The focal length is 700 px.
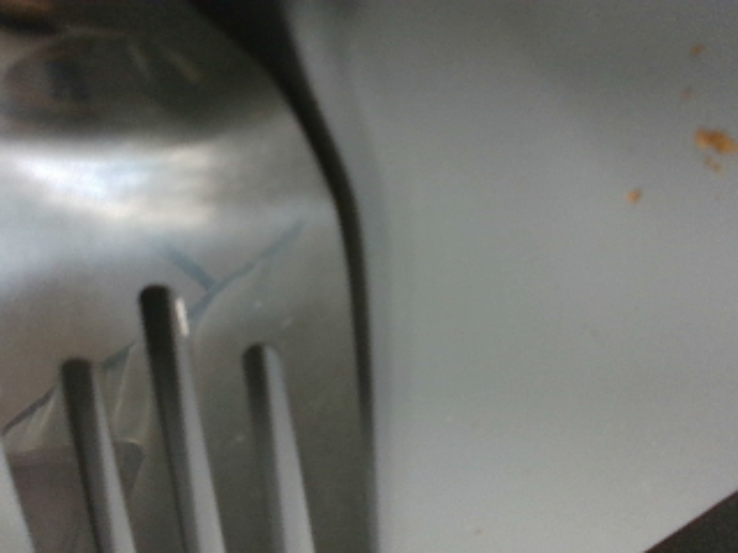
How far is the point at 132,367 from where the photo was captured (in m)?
0.08

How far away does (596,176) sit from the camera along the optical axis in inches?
3.12

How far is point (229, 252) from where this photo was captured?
7.6cm

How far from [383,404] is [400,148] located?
3.2 centimetres

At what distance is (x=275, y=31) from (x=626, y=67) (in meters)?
0.04

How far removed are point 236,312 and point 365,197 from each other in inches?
0.76

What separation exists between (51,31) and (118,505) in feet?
0.18

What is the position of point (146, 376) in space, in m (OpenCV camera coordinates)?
(-0.027, 0.012, 0.081)

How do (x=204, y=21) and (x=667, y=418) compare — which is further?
(x=667, y=418)

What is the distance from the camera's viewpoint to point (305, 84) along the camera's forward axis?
75 millimetres

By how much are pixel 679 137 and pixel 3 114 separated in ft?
0.23

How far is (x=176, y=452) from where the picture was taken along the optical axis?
0.09 meters

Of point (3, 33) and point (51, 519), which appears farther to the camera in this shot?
point (51, 519)

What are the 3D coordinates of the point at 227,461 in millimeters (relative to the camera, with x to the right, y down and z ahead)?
(-18, 23, 86)

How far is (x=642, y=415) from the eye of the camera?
89 millimetres

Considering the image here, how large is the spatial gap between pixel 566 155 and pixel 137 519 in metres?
0.07

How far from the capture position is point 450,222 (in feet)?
0.26

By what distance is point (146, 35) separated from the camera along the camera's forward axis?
68 millimetres

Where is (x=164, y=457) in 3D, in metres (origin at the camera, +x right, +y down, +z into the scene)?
(-0.026, 0.022, 0.085)

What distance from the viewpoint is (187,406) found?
3.28 inches
